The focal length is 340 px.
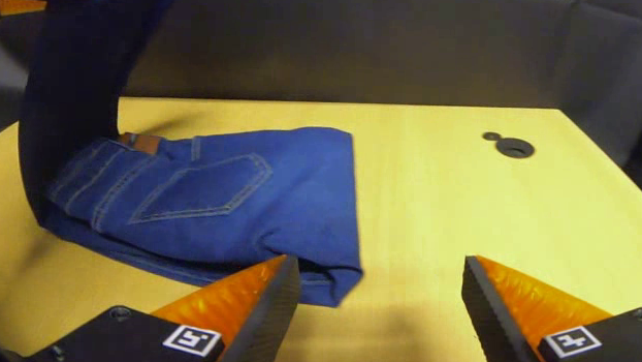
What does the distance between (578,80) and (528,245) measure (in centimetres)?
35.0

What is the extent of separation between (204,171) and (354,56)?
0.27 m

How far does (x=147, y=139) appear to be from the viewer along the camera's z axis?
15.42 inches

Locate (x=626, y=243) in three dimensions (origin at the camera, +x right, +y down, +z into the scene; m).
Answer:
(0.263, 0.084, 0.198)

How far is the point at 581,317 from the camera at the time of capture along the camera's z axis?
2.93 inches

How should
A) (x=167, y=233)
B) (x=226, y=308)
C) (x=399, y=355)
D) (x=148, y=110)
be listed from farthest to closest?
(x=148, y=110) → (x=167, y=233) → (x=399, y=355) → (x=226, y=308)

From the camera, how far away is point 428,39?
15.12 inches

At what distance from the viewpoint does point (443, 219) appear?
275mm

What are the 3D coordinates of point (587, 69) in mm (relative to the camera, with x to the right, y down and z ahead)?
(404, -174, 354)

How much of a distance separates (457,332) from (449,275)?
0.05 m

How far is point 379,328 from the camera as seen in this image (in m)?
0.20

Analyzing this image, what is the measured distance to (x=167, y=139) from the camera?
0.45 metres

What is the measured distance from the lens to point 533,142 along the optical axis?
1.170ft

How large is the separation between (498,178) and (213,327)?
312 mm

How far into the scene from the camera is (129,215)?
268 millimetres

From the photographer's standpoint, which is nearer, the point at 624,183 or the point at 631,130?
the point at 624,183

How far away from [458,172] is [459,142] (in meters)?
0.07

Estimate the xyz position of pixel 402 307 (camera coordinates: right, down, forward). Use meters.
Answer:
(0.051, 0.101, 0.208)

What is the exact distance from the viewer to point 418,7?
0.35m

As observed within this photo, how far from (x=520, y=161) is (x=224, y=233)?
31.8 centimetres

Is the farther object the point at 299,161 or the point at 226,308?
the point at 299,161

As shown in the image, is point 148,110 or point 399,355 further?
point 148,110

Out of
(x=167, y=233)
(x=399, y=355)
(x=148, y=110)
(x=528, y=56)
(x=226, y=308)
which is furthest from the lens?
(x=148, y=110)
